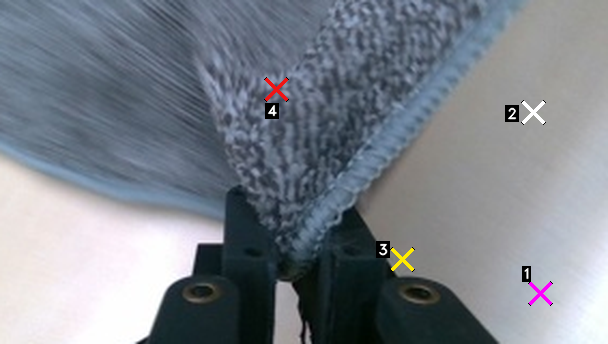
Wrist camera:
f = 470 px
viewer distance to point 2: 0.146 metres
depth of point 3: 0.138 metres
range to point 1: 0.128 metres
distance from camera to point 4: 0.109 metres
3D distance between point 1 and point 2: 0.052 metres
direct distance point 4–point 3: 0.063 metres
